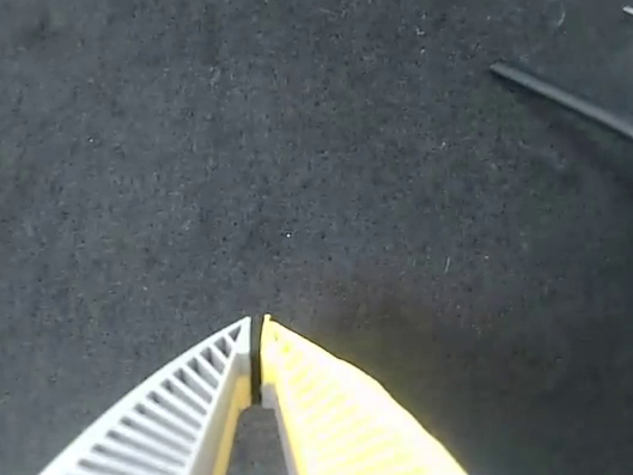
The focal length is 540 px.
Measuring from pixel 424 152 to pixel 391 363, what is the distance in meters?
0.061

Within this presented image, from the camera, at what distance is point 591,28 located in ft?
0.547

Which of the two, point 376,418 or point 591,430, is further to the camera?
point 591,430

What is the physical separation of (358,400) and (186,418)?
1.22 inches

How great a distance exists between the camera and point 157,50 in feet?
0.593

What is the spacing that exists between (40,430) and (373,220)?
0.372 ft

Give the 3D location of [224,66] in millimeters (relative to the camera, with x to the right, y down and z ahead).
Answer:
(-30, -55, 177)

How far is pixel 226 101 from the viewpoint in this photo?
0.173m

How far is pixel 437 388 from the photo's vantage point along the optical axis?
5.68 inches

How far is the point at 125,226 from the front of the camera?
16.5cm

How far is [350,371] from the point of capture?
0.355ft

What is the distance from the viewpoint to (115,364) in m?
0.154

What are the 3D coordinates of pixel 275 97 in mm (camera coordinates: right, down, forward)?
(-13, -44, 172)

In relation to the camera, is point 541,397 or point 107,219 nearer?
point 541,397

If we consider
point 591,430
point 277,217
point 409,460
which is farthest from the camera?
point 277,217

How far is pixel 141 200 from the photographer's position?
16.7 cm

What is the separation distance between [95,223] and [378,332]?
9.3 centimetres
